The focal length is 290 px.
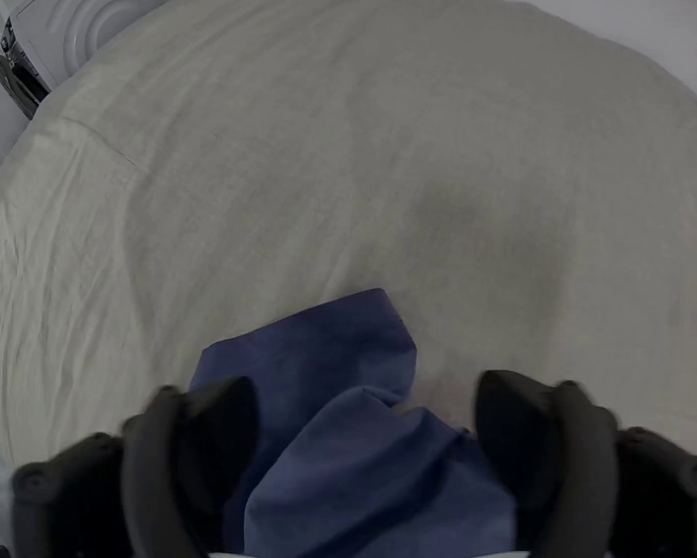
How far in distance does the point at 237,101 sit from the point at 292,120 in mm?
73

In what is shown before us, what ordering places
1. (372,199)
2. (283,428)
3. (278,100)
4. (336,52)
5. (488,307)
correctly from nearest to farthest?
(283,428)
(488,307)
(372,199)
(278,100)
(336,52)

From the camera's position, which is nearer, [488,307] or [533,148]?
[488,307]

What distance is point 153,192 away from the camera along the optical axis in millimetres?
202

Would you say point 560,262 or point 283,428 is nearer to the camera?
point 283,428

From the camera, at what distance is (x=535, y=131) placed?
0.632 feet

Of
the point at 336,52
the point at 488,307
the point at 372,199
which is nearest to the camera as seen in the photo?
the point at 488,307

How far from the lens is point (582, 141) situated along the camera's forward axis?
0.186m

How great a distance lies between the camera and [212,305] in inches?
6.64

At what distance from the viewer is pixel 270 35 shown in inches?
10.99

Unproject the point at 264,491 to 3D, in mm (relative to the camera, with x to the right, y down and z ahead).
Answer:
(-31, 77, 85)

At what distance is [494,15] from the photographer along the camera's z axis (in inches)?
11.46

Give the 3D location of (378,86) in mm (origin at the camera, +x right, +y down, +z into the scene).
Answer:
(25, -173, 221)

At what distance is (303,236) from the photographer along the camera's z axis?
17.7 centimetres

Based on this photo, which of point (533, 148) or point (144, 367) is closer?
point (144, 367)

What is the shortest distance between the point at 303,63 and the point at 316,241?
0.215 m

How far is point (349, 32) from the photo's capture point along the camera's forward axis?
0.877ft

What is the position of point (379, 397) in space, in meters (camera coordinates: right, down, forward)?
(0.010, 0.043, 0.100)

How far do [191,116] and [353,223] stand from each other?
0.209 meters

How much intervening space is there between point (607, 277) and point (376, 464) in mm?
190

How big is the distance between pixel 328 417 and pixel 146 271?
0.564ft

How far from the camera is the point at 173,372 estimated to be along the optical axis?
15.8 centimetres

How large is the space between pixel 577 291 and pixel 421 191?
0.125m
